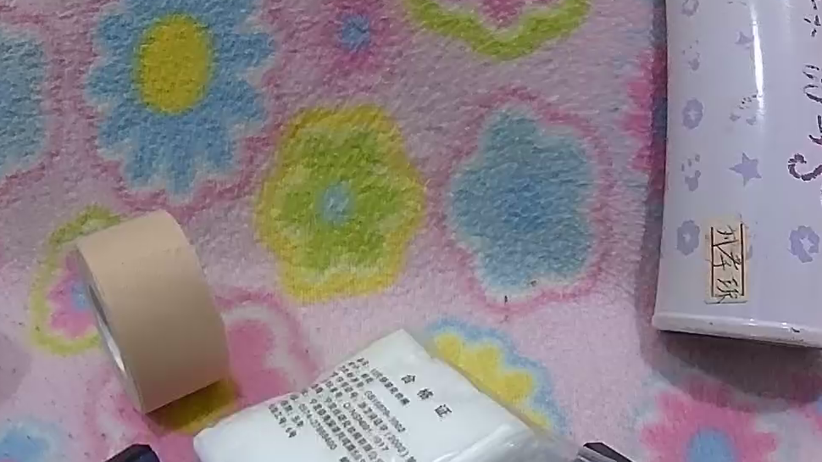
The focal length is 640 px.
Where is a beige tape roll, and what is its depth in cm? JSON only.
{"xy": [157, 308], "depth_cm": 13.5}
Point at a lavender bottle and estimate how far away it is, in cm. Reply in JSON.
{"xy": [758, 83], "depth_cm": 13.5}
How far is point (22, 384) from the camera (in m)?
0.167
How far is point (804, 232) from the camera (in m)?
0.126
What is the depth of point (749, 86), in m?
0.136
